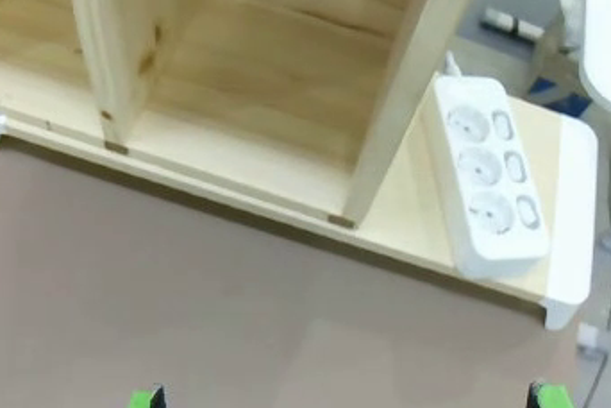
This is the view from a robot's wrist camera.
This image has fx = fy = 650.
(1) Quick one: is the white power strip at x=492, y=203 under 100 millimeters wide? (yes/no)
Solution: Yes
